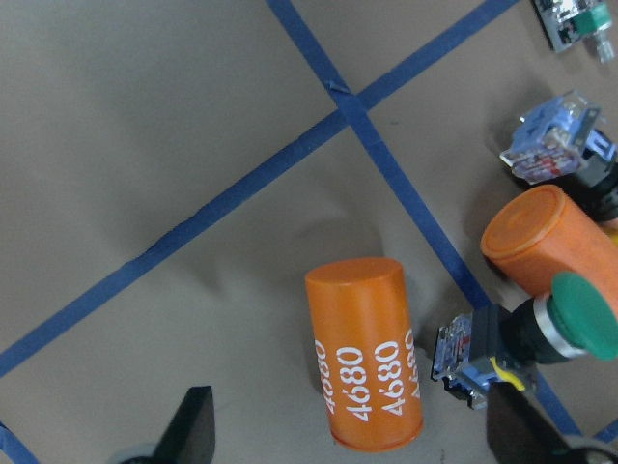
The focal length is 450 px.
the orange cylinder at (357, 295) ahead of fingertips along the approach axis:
0.030 m
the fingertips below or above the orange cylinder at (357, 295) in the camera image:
below
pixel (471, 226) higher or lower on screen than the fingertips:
higher
